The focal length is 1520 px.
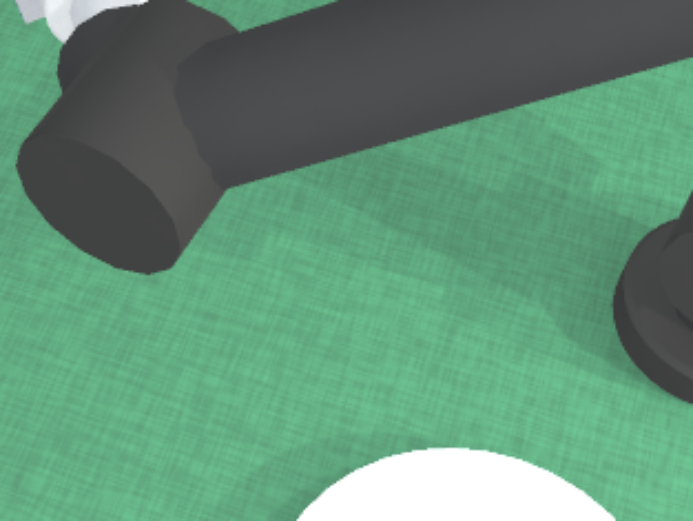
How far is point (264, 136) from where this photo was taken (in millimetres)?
811

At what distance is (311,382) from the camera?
0.998 m

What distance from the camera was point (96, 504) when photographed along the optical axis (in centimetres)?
93.2

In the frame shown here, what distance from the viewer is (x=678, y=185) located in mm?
1124

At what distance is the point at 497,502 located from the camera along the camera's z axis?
0.951 m

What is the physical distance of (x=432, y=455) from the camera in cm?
95.2

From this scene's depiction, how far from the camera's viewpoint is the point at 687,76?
1.183m

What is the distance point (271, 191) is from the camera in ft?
3.545

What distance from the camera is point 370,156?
1108 mm
